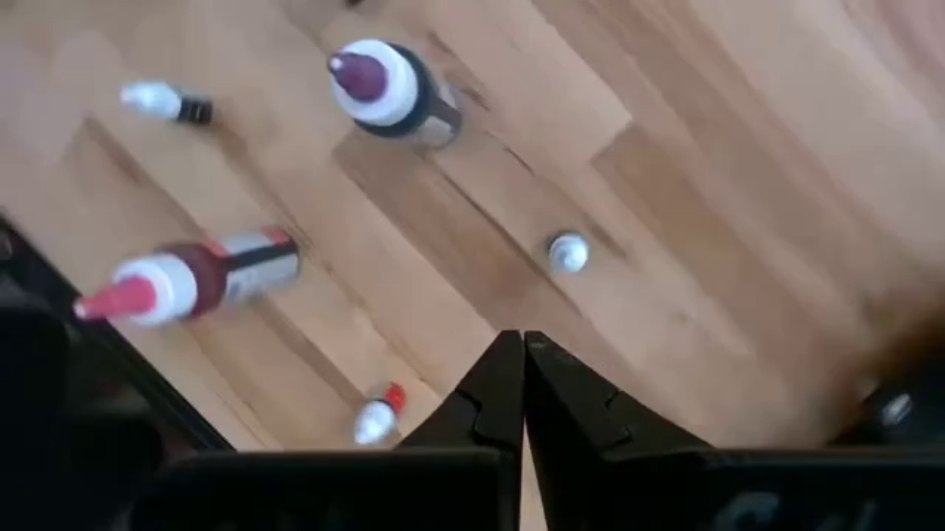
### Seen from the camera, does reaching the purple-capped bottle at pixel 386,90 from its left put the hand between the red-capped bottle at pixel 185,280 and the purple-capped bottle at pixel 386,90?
yes

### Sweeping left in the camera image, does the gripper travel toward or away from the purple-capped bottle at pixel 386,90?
toward

